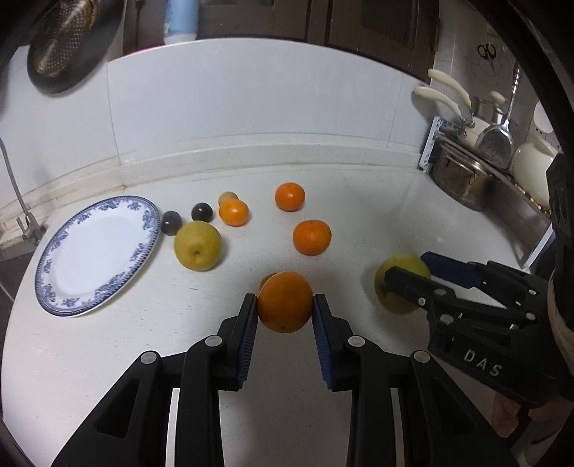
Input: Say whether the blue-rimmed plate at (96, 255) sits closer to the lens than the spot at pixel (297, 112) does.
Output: Yes
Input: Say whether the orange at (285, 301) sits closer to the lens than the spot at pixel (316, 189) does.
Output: Yes
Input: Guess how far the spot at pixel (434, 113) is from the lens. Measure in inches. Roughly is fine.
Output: 17 in
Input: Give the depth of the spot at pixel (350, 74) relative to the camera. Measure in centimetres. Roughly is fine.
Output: 32 cm
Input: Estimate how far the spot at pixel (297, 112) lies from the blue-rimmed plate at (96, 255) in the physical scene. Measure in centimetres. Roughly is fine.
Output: 40 cm
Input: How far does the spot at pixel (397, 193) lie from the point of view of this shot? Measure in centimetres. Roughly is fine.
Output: 38 cm
